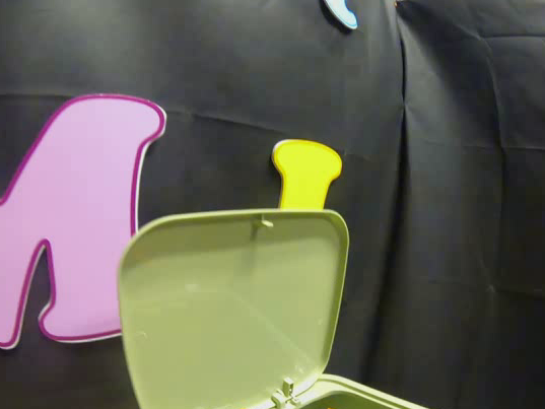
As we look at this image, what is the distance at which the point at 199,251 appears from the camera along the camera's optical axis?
18.8 centimetres

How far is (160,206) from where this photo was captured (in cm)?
34.7

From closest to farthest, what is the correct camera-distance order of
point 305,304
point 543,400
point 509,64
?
point 305,304 < point 543,400 < point 509,64

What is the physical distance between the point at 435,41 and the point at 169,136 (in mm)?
919

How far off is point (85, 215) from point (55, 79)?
0.547ft

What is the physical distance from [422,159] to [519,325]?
520 millimetres

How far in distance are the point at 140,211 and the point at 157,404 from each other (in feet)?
0.732

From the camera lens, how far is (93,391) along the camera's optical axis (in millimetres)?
288

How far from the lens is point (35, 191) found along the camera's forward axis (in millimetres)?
249

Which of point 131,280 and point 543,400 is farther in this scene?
point 543,400

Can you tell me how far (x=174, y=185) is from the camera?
1.175ft

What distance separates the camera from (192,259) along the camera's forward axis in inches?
7.29

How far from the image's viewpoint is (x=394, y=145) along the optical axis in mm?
708

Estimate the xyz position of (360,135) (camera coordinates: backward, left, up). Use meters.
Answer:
(-0.606, -0.167, 0.158)

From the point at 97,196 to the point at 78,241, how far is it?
5.4 centimetres

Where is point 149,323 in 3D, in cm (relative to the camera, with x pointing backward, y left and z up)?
(-17.1, 7.4, -7.7)

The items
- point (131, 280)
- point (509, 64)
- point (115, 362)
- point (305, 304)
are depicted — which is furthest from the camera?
point (509, 64)

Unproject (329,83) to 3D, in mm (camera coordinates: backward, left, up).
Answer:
(-531, -95, 245)

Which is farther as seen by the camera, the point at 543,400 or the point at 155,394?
the point at 543,400

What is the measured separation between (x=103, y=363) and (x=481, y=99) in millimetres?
1021

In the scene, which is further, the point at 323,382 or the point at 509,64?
the point at 509,64

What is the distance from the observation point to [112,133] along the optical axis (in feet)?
0.976

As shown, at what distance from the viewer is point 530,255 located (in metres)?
0.580
